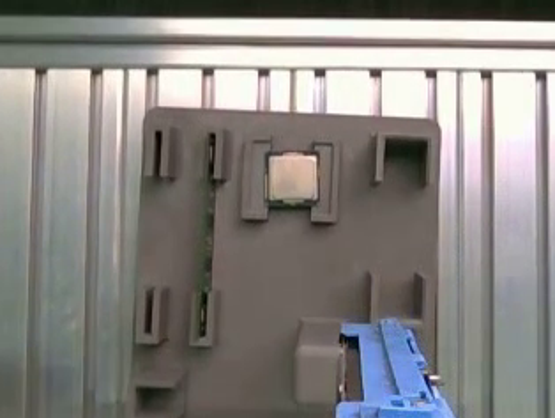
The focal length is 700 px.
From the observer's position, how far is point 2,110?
0.51 m

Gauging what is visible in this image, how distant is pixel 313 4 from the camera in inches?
51.37

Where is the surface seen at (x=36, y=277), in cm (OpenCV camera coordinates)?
(-16.6, 4.7, 50.9)

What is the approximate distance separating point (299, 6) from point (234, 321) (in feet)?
3.09

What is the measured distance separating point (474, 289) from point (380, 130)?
0.13 metres

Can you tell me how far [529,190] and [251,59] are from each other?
0.22 m

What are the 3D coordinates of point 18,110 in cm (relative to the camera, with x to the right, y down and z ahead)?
(-18.1, -7.0, 51.0)

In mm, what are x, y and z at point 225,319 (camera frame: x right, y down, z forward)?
(-34, 75, 489)

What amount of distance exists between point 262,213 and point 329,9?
91.4 centimetres

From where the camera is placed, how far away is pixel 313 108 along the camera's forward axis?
49.2 centimetres

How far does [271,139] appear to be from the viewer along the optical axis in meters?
0.48

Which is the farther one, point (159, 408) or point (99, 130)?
point (99, 130)

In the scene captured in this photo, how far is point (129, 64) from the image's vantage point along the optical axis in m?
0.50

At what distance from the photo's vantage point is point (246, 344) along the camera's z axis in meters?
0.49

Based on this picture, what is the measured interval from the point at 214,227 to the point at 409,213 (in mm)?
134

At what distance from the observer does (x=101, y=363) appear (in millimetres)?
505

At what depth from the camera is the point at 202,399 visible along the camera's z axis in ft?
1.61

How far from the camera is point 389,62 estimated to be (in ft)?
1.60

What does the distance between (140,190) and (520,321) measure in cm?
28.2
